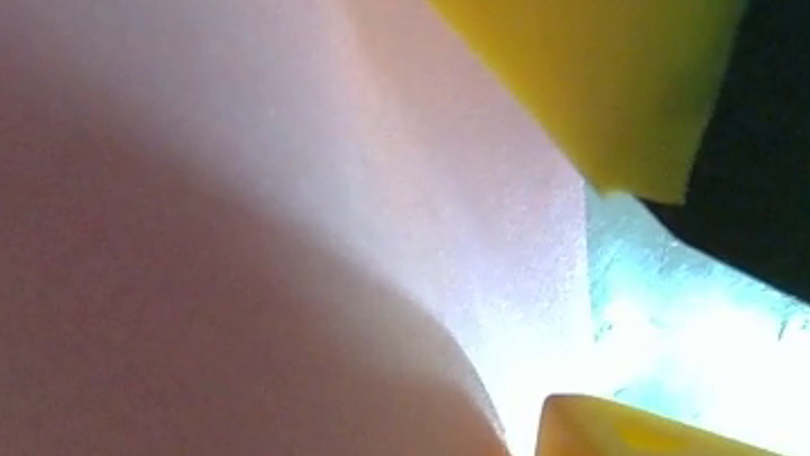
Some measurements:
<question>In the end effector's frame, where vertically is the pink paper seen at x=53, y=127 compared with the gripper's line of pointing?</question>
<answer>Up by 3.9 cm</answer>
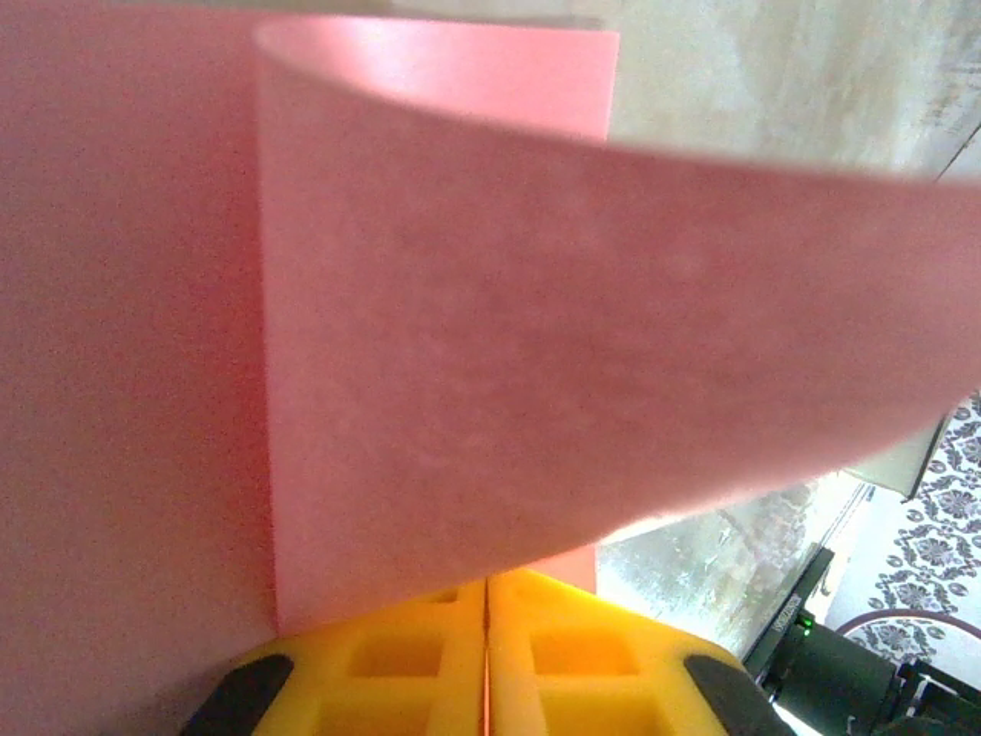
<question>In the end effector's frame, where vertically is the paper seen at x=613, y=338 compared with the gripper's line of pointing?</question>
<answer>Up by 4.6 cm</answer>
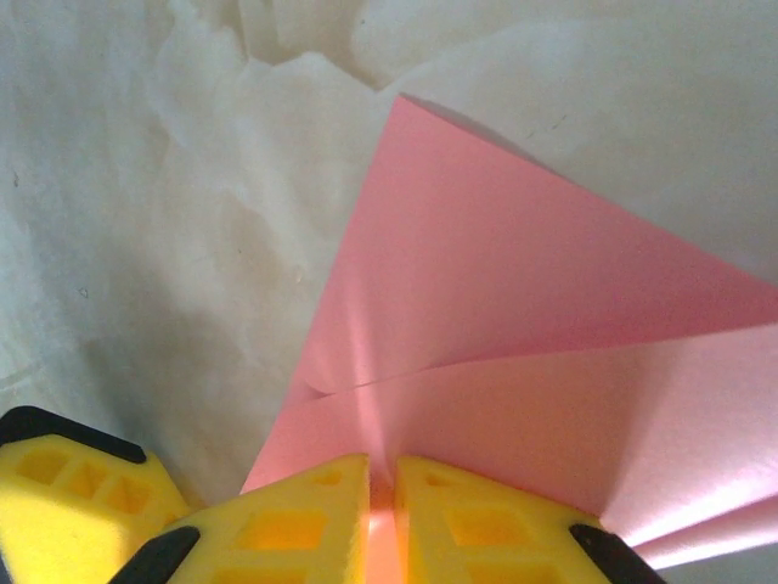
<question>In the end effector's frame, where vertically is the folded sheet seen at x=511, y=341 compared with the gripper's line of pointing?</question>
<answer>Up by 3.4 cm</answer>
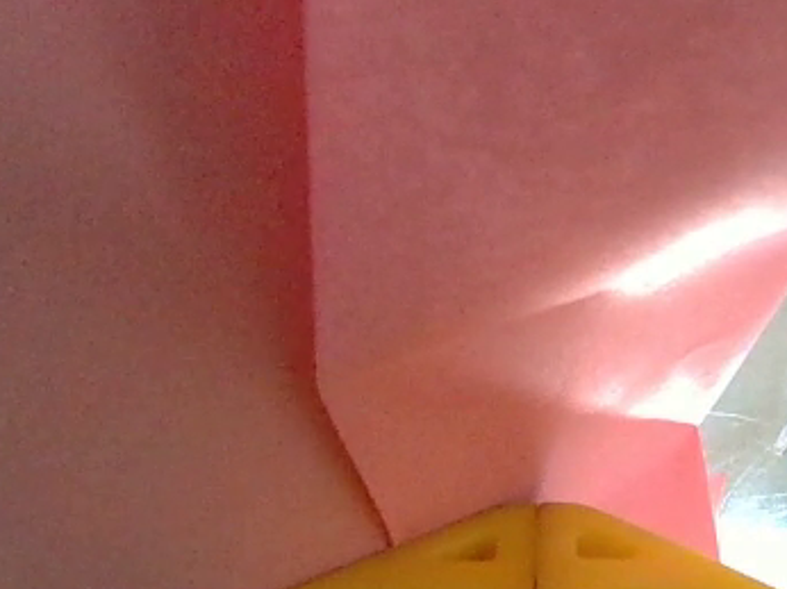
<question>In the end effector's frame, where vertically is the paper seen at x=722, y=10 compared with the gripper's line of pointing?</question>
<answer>Up by 5.5 cm</answer>
